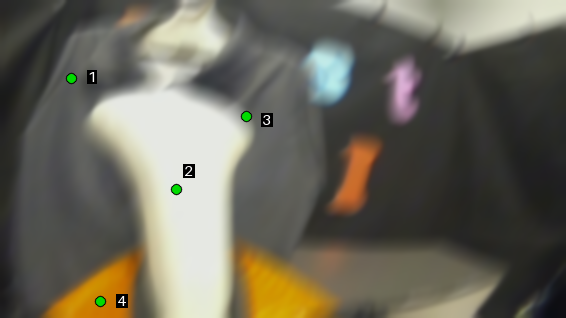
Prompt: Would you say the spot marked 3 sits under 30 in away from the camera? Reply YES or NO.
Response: YES.

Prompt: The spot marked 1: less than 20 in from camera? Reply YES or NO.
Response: YES.

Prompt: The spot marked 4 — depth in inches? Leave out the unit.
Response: 3.0

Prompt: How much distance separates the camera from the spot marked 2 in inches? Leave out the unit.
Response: 4.4

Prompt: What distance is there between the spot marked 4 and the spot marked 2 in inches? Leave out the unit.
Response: 2.4

